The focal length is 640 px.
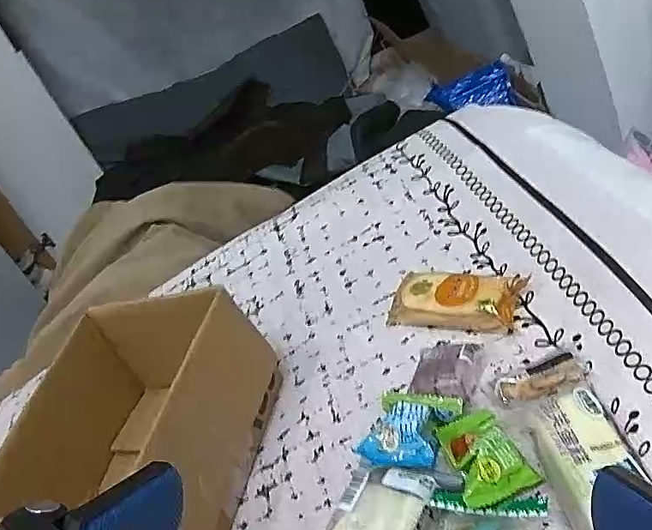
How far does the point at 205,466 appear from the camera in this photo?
38.3cm

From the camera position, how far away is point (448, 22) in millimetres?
1646

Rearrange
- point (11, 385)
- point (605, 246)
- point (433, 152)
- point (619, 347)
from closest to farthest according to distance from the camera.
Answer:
point (619, 347)
point (605, 246)
point (433, 152)
point (11, 385)

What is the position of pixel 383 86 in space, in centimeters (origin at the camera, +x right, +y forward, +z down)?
(17.5, 197.2, -56.9)

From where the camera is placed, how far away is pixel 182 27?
1.967 m

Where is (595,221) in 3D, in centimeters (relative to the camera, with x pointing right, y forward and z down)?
(19.1, 42.7, -3.3)

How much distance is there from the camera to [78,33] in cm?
187.3

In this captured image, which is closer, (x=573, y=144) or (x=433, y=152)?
(x=573, y=144)

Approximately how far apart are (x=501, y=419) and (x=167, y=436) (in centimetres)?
19.5

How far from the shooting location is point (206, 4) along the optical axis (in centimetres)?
195.3

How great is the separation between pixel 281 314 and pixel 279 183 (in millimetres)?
1092

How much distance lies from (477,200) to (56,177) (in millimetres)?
1756

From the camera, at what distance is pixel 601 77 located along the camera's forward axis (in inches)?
35.66

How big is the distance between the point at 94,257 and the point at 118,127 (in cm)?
106.0

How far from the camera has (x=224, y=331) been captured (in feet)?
1.403

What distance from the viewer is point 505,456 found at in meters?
0.312

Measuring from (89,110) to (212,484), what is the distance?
1.886m

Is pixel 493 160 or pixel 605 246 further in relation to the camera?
pixel 493 160

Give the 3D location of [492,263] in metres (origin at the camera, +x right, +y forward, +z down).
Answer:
(0.124, 0.469, -0.002)

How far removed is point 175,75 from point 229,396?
5.994 feet

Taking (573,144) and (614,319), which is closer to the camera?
(614,319)

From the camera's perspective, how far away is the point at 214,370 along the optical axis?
413 mm

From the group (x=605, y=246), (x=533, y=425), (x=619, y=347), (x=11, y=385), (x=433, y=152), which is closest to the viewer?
(x=533, y=425)
